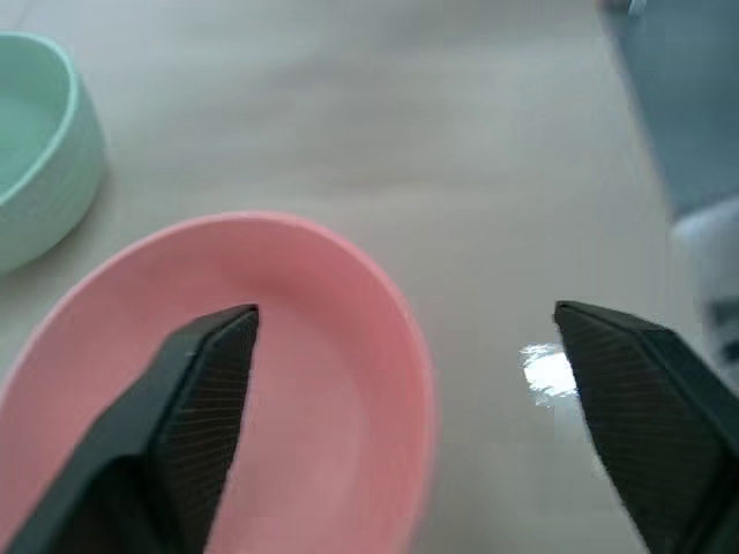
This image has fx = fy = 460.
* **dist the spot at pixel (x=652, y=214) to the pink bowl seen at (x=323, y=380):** 16 cm
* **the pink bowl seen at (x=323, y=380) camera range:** 18 cm
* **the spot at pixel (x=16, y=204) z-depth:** 19 cm
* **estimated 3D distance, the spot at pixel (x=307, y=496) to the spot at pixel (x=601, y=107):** 23 cm
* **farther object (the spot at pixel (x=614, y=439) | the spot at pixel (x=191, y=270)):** The spot at pixel (x=191, y=270)
